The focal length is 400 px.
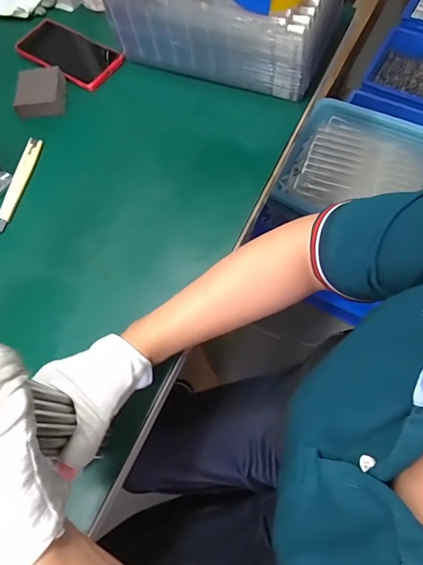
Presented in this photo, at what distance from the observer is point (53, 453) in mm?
303

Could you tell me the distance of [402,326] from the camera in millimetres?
251

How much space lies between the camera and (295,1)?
454mm

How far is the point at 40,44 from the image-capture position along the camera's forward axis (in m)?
0.716

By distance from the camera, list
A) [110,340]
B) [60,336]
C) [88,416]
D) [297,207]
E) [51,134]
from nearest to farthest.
[88,416], [110,340], [60,336], [51,134], [297,207]

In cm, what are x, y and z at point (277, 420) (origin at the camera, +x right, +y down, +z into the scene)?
(8.1, 16.9, 49.8)

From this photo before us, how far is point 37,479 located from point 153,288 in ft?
0.826

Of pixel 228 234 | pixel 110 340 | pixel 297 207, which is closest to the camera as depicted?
pixel 110 340

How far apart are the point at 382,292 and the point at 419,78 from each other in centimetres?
131.7

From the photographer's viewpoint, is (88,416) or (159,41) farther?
(159,41)

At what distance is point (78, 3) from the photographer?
2.061 feet

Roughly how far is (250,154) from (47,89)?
11.28 inches

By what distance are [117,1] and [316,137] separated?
464 mm

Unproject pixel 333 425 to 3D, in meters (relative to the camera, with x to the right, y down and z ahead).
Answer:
(0.084, 0.097, 0.276)

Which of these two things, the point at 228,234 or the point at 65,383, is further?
the point at 228,234

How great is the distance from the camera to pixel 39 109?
54.3 centimetres

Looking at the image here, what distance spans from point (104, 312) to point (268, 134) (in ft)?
1.052

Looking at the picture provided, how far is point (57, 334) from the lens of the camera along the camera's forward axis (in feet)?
1.442

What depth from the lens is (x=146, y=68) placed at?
0.565 meters

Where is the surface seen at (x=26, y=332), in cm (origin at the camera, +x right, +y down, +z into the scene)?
(-19.8, 5.3, 44.0)

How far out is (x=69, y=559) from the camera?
0.248 meters

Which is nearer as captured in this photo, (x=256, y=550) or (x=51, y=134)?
(x=256, y=550)

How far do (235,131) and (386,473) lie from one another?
453 mm
